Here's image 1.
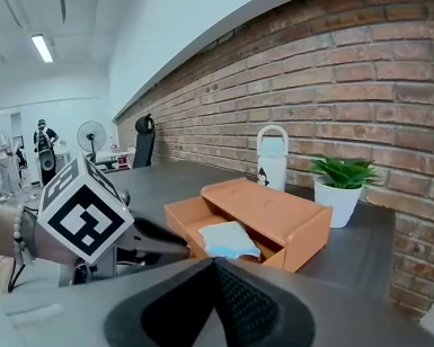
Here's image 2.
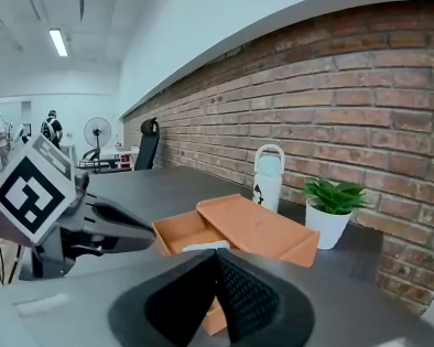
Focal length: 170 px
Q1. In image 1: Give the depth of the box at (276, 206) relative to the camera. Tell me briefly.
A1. That's 31 cm.

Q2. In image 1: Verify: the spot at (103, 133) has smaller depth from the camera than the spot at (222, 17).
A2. No

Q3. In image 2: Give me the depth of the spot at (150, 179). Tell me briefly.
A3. The depth is 89 cm.

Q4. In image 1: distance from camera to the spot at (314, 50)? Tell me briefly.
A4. Around 46 cm.

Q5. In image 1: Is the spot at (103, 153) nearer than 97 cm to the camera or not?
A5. No

